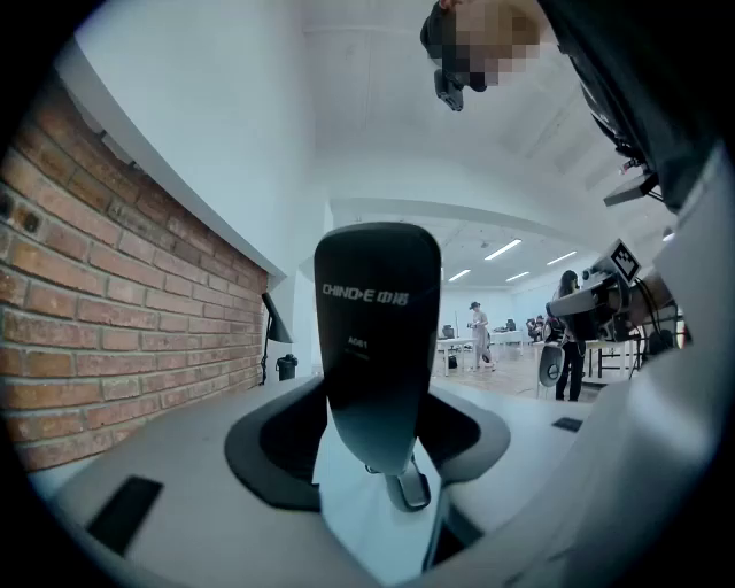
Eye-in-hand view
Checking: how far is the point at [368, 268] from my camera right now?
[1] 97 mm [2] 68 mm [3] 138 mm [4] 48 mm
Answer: [2] 68 mm
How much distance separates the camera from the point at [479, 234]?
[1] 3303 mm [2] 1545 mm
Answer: [1] 3303 mm
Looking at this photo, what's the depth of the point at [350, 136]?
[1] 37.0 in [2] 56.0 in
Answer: [2] 56.0 in
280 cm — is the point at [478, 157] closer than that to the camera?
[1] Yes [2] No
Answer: [1] Yes
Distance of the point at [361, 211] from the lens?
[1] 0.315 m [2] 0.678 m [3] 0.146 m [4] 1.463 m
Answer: [4] 1.463 m
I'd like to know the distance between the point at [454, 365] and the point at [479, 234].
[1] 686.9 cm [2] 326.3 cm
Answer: [2] 326.3 cm
